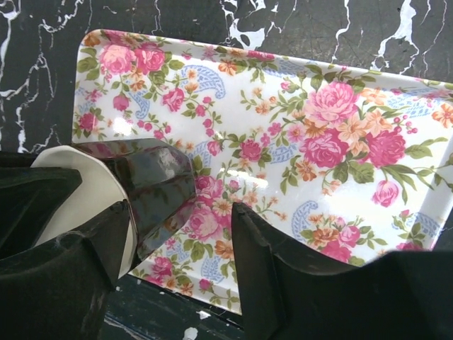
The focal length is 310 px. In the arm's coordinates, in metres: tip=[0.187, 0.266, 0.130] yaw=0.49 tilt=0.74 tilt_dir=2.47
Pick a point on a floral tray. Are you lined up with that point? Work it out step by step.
Floral tray: pixel (333, 144)
Where the gripper would land if lowered vertically: (228, 167)
Error right in the image: about 0.078 m
Error up in the image: about 0.022 m
Image right, in the arm's axes = (cos(yaw), sin(yaw)) = (cos(0.49), sin(0.49)) = (0.882, 0.471)
Image up, in the arm's axes = (-sin(yaw), cos(yaw)) = (-0.471, 0.882)
Move = error right * image right + error up * image up = 0.078 * (0.882, 0.471) + 0.022 * (-0.471, 0.882) = (0.058, 0.056) m
New position = tip + move = (0.187, 0.266) + (0.058, 0.056) = (0.245, 0.322) m
Distance to move = sqrt(0.058^2 + 0.056^2) = 0.081 m
Lined up (within 0.02 m)? 0.081 >= 0.02, so no
